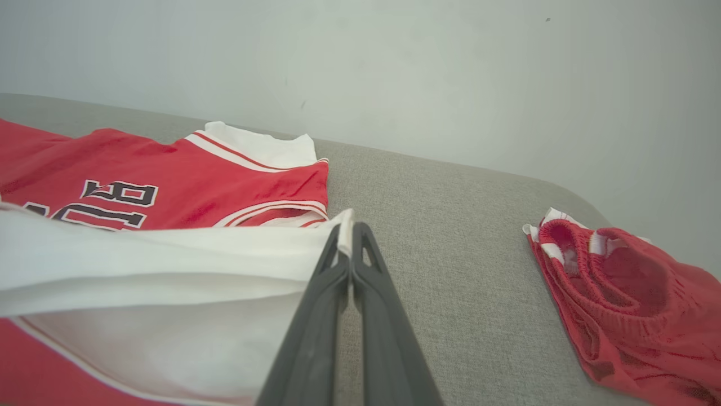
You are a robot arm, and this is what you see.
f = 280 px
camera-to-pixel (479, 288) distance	207 mm
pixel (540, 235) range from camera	236 mm
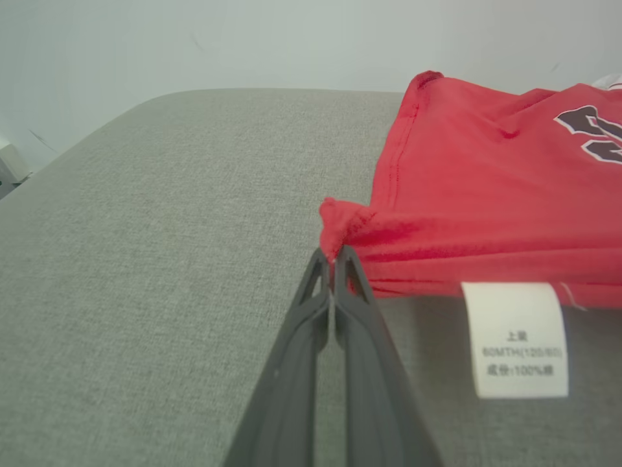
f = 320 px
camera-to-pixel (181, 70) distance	599 mm
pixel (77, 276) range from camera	181 mm
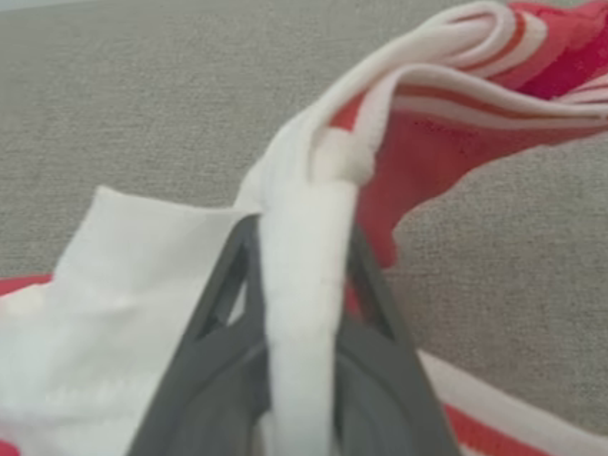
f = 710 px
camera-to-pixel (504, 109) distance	131 mm
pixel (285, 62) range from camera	313 mm
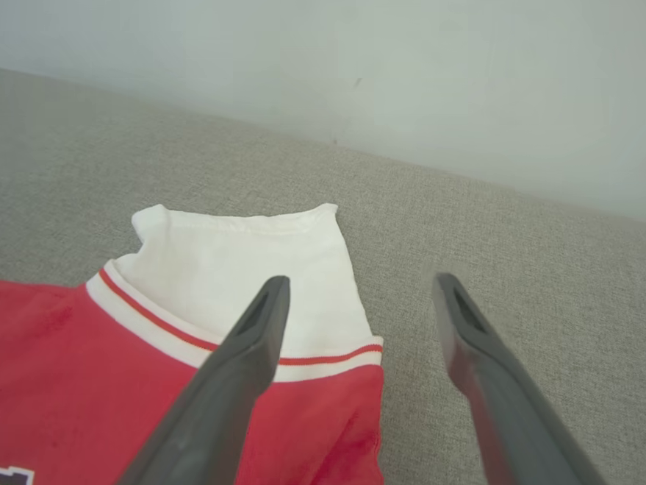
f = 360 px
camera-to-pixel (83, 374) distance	178 mm
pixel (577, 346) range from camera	190 mm
